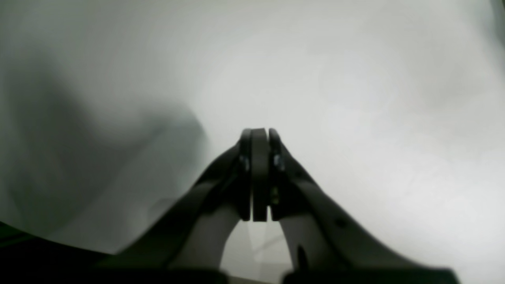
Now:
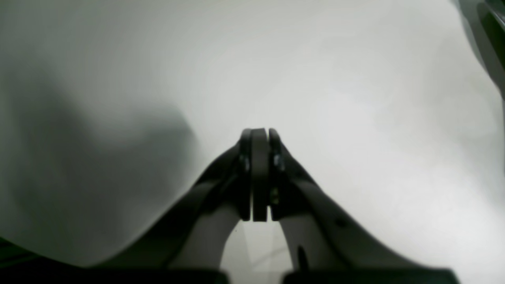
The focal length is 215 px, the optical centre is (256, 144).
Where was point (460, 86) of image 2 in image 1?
[488, 52]
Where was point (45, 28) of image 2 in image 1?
out of view
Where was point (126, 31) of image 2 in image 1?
out of view
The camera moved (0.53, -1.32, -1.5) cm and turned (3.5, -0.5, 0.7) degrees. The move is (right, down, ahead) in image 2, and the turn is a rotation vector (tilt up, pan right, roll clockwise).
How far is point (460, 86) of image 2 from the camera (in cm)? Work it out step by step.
Same point in image 1: (488, 52)
Lens distortion: too large to triangulate
Depth by eye ~ 16.7 cm
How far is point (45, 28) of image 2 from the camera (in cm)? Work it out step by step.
Same point in image 1: out of view, so can't triangulate
Depth by eye ~ 22.9 cm
